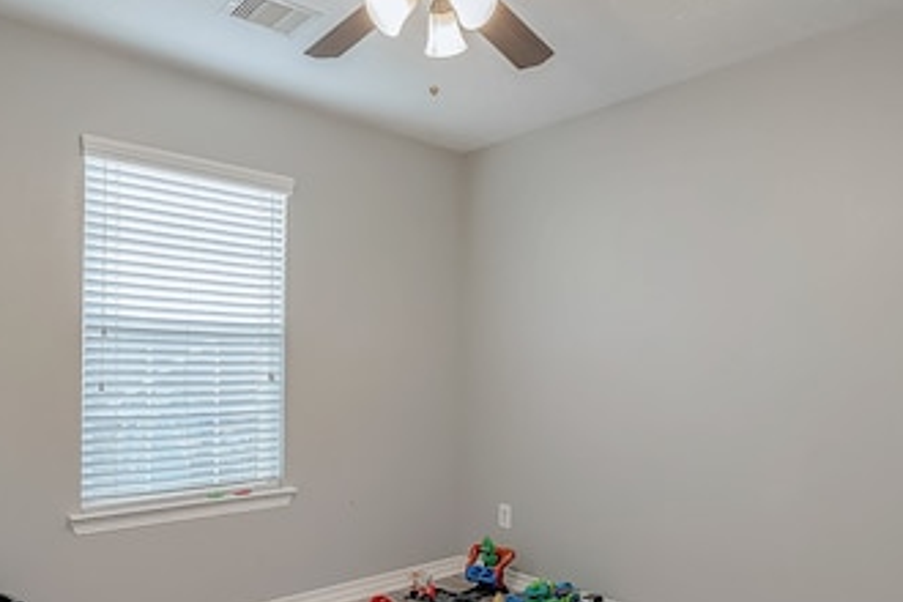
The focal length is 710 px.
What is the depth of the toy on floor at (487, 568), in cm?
392.8
